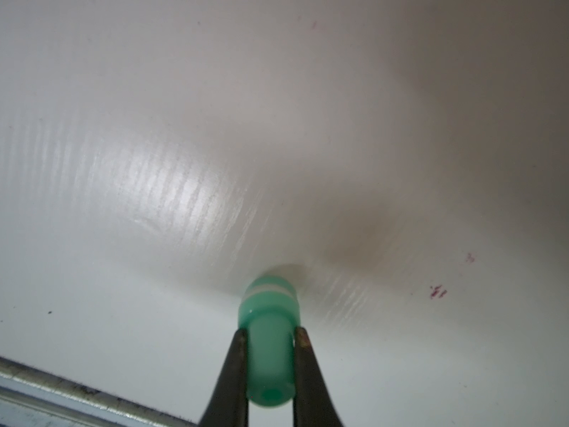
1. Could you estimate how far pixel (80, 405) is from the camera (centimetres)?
~12.7 centimeters
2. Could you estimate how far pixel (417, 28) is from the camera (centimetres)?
~8.6 centimeters
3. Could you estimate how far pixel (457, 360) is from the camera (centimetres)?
~13.9 centimeters
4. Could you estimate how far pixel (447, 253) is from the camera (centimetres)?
~11.7 centimeters
